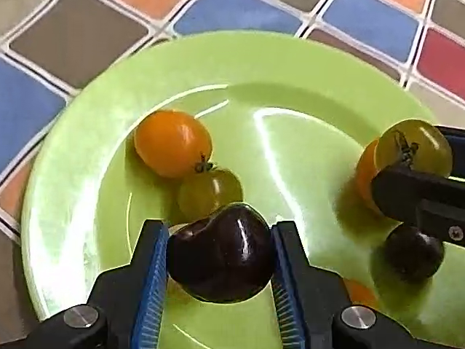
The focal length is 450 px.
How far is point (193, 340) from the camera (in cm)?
16.1
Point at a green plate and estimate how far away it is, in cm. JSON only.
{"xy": [78, 165], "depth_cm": 19.1}
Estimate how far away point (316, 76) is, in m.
0.246
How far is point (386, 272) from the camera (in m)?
0.187
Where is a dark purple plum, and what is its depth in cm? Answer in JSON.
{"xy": [222, 263], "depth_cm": 10.4}
